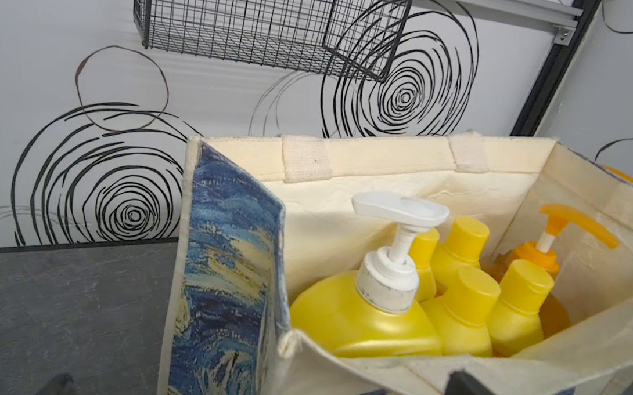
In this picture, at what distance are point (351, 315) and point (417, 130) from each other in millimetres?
580

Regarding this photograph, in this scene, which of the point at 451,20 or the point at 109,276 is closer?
the point at 109,276

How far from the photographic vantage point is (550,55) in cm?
81.8

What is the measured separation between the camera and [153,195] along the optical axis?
58.9 cm

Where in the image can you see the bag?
(369, 174)

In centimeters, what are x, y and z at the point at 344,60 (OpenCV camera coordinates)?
(4.0, -20.2, 60.4)

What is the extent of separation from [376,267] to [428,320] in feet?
0.173

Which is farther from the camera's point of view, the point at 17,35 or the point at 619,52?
the point at 619,52

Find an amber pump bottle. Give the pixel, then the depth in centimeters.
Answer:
(543, 249), 36.5 centimeters

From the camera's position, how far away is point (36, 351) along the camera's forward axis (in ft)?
1.270

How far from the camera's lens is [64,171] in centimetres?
50.8

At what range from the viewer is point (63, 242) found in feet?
1.801

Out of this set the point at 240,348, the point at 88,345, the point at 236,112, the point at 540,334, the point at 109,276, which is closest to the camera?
the point at 240,348

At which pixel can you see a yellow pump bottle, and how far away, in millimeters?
(363,319), 251 millimeters

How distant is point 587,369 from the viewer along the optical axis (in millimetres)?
206

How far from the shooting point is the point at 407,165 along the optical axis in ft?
1.103

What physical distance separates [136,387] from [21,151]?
1.081 feet

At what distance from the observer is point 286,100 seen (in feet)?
2.032

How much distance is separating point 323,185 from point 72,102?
391 mm

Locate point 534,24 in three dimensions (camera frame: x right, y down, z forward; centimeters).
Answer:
(39.3, -30.2, 76.1)
